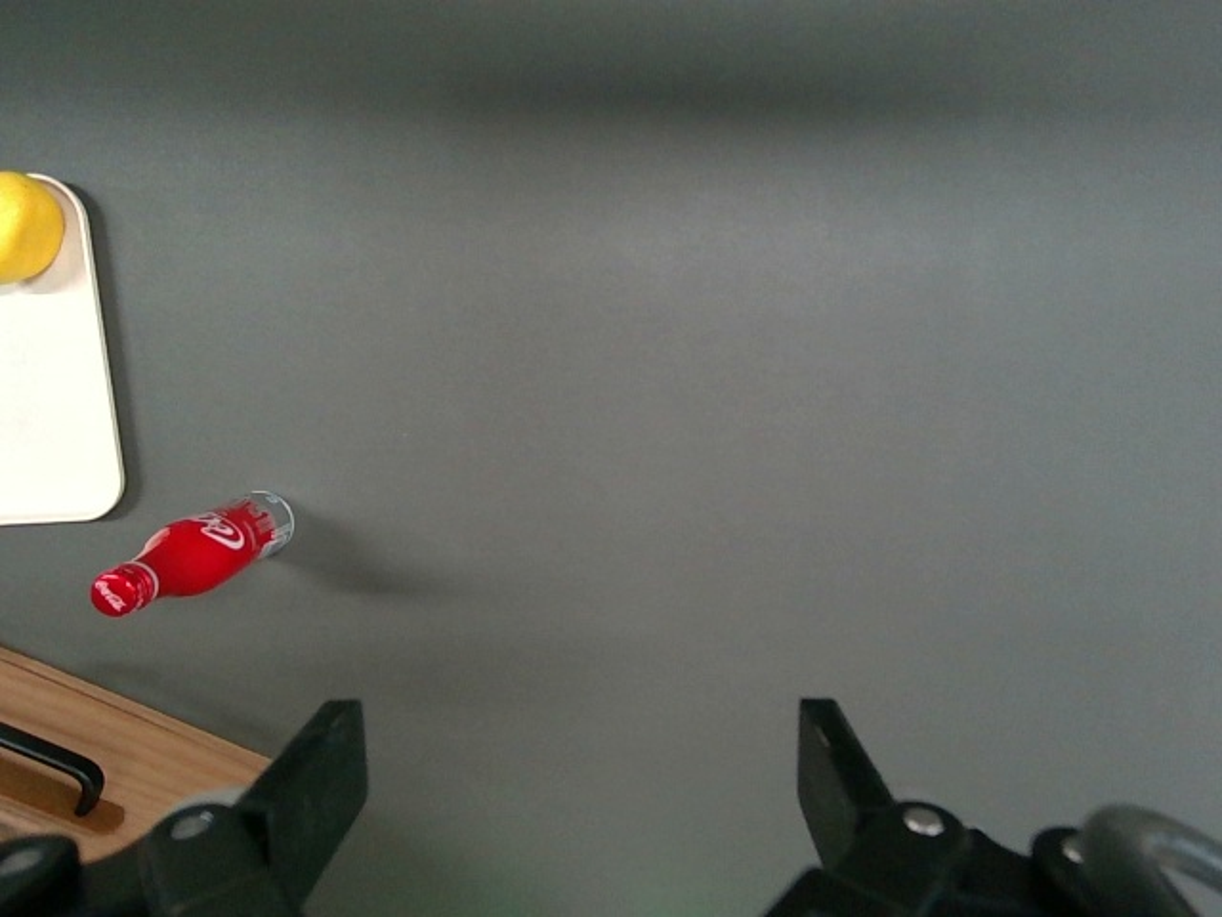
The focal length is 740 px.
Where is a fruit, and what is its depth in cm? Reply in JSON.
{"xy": [27, 222], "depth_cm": 53.4}
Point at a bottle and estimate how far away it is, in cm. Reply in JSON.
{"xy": [191, 554], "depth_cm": 47.2}
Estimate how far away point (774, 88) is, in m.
0.575
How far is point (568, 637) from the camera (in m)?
0.622
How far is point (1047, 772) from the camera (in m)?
0.651
